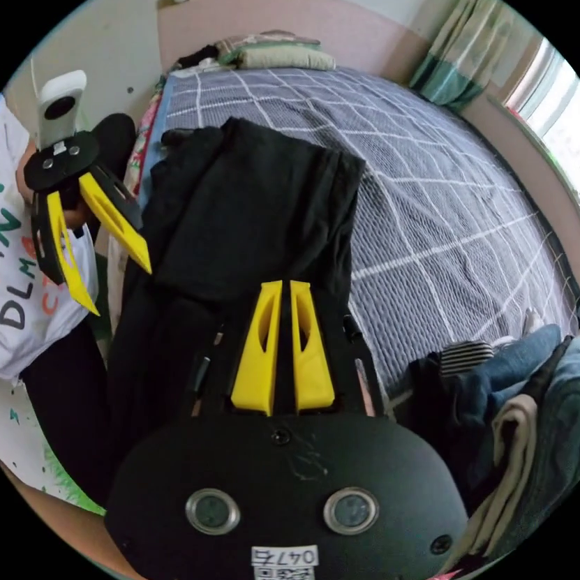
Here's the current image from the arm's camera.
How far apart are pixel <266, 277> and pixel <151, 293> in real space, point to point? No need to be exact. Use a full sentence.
The direct distance between pixel <266, 277> and pixel <151, 293> works out to 6 in.
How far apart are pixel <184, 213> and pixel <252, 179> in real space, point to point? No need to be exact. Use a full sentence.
The direct distance between pixel <184, 213> and pixel <252, 179> works out to 4 in.
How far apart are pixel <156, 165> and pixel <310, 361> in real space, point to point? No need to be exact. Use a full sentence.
The direct distance between pixel <156, 165> and pixel <310, 361> works out to 14 in.
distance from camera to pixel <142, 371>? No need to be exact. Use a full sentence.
In this image, the depth of pixel <142, 371> is roughly 7 in.
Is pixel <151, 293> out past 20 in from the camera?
no
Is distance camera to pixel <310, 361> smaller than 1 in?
no
